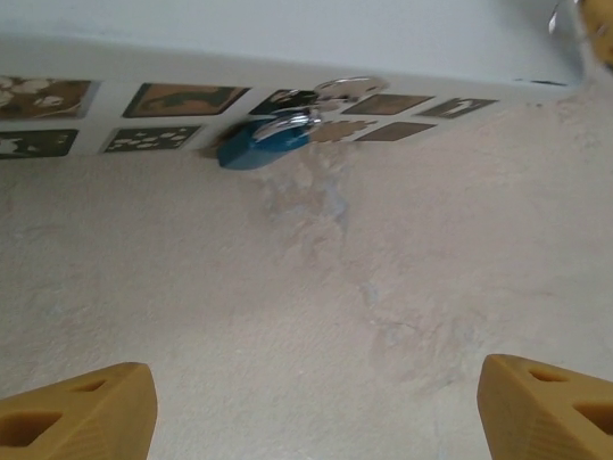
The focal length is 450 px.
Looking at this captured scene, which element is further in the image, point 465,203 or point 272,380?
point 465,203

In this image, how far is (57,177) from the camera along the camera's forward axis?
139mm

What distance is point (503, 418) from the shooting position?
85 mm

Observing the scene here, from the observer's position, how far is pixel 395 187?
0.224m

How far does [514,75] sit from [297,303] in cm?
11.5

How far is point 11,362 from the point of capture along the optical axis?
12.6 cm

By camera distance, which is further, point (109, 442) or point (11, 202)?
point (11, 202)

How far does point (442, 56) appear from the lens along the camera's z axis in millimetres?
119

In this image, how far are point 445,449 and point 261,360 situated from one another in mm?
115

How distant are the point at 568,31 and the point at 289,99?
0.401 ft

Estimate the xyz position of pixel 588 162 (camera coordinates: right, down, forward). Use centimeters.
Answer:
(23.3, -5.6, 35.9)

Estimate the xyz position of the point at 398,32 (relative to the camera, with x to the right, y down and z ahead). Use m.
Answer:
(0.023, -0.050, 0.110)

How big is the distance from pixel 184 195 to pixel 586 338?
30.2 cm

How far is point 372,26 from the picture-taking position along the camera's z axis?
0.342ft

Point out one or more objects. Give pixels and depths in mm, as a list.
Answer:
- small blue padlock (254, 145): 146 mm
- white box (292, 14): 91 mm

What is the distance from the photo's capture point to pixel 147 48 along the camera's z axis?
73mm

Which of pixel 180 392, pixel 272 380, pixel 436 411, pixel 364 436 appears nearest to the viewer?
pixel 180 392

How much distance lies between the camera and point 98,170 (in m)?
0.146
